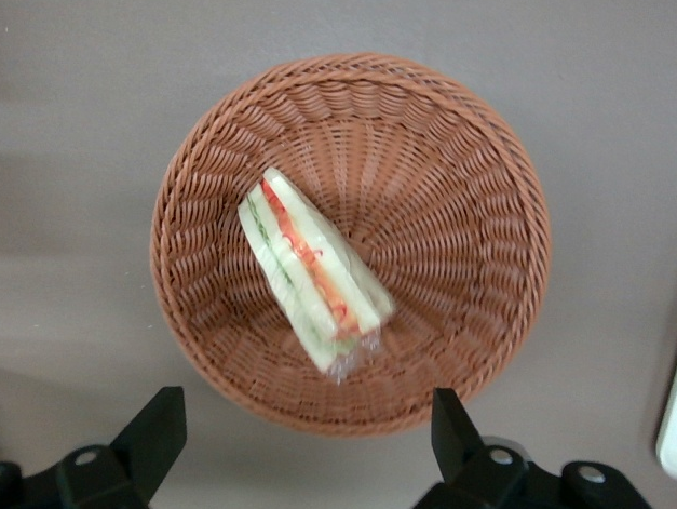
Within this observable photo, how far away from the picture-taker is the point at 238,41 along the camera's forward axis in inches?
12.47

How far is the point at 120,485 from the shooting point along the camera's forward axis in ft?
0.294

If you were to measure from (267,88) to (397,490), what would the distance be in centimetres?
40.1

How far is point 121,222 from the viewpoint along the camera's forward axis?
35.5cm

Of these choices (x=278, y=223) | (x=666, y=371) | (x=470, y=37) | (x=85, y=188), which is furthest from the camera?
(x=666, y=371)

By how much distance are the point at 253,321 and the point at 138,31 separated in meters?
0.243

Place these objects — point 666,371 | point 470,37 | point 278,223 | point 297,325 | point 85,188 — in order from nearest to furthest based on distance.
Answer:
1. point 297,325
2. point 278,223
3. point 470,37
4. point 85,188
5. point 666,371

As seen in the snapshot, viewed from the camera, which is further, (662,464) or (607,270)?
(662,464)

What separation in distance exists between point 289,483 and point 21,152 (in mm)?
389

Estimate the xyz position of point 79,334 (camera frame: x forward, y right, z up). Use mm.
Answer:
(383, -238, -73)

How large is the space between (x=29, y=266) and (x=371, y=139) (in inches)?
12.37

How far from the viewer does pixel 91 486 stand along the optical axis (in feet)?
0.308

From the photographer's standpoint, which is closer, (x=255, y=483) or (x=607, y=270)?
(x=607, y=270)

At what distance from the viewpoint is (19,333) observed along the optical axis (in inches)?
15.10

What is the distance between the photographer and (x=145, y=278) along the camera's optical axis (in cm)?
36.8

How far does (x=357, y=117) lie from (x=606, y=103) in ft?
0.646

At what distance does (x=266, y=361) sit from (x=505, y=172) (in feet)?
0.809

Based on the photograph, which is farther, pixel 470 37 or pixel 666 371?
pixel 666 371

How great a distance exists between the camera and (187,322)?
0.328 meters

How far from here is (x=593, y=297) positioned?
371 millimetres

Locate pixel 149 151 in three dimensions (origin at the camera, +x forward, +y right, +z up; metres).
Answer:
(0.339, -0.152, 0.083)

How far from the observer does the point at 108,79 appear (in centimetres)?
32.4

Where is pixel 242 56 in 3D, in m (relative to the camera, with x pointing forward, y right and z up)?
(0.319, -0.073, 0.150)
